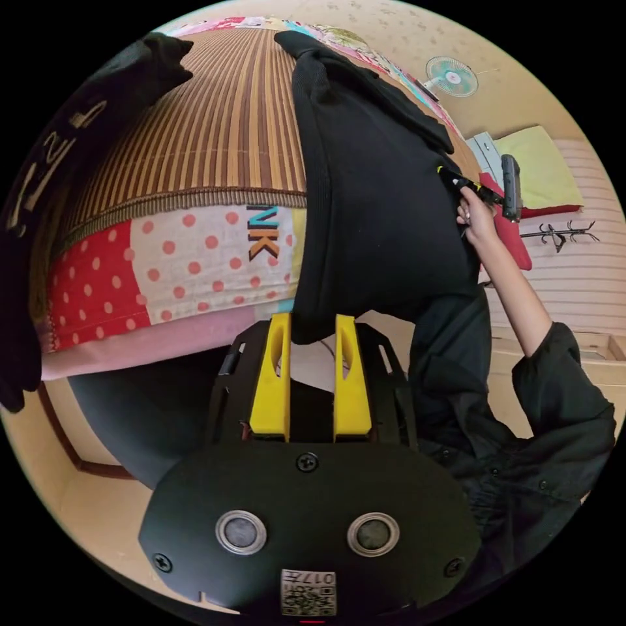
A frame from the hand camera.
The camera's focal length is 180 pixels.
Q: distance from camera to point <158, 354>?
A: 0.152 metres.
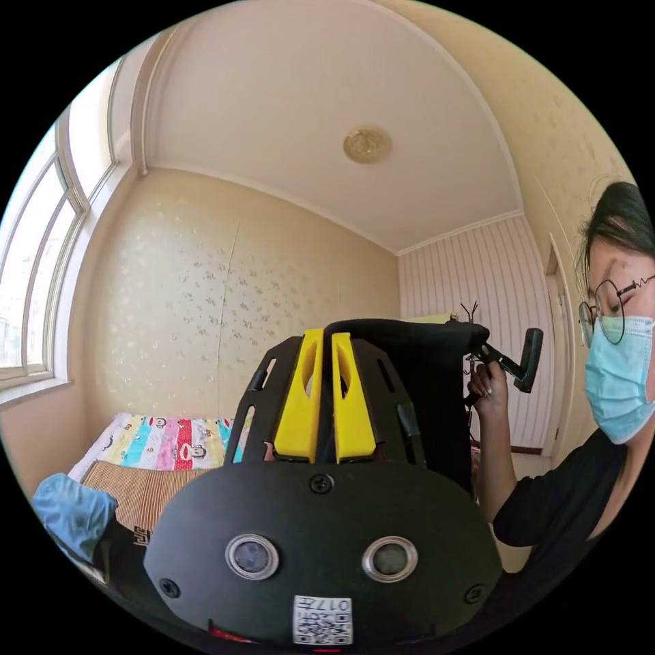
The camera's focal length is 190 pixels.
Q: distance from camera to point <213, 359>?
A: 2.003 metres.
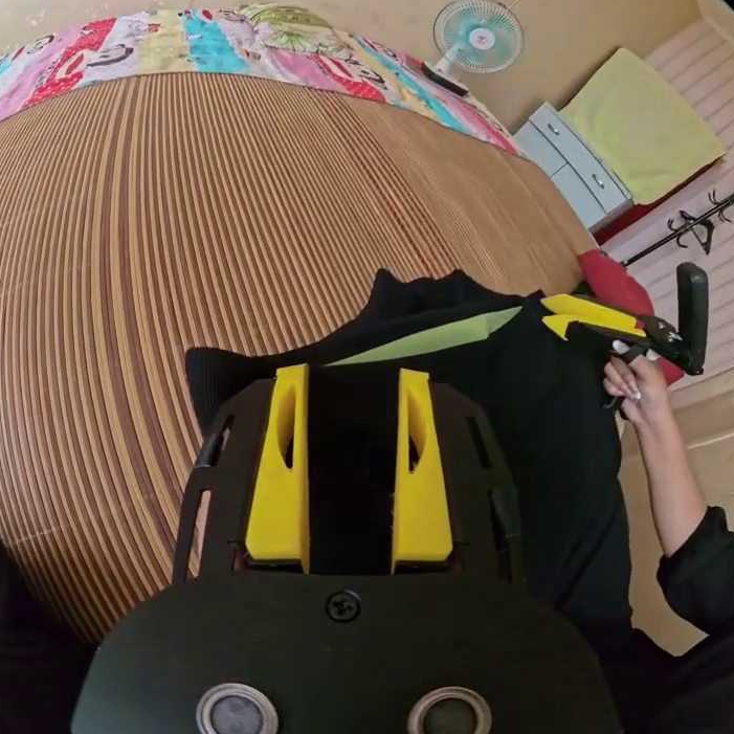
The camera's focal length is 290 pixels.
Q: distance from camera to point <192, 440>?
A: 0.220 metres.
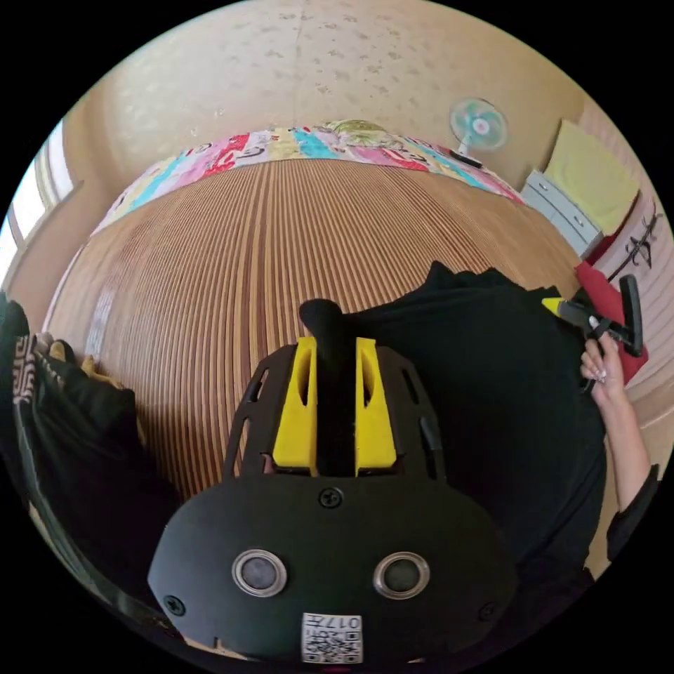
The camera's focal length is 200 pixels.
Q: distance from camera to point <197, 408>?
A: 0.190 metres.
